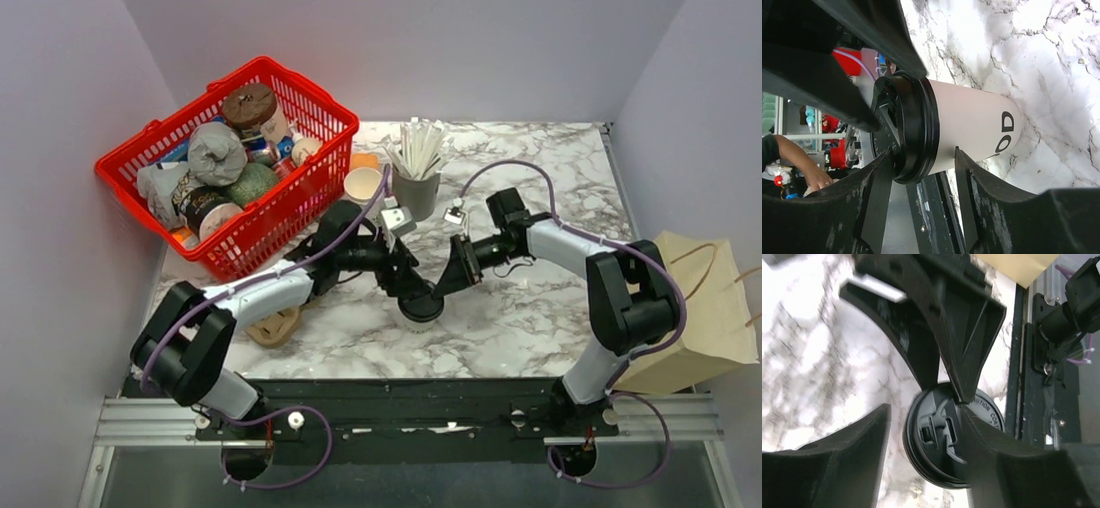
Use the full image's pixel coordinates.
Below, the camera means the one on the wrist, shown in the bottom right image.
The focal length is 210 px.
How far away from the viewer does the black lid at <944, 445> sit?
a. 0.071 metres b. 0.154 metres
b
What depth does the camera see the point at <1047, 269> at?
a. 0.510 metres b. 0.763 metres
a
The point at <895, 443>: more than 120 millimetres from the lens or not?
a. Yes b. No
a
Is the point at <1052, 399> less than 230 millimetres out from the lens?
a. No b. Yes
a
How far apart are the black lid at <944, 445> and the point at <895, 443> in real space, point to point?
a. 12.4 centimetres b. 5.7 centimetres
a
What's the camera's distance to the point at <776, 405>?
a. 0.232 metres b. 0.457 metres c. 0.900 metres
a
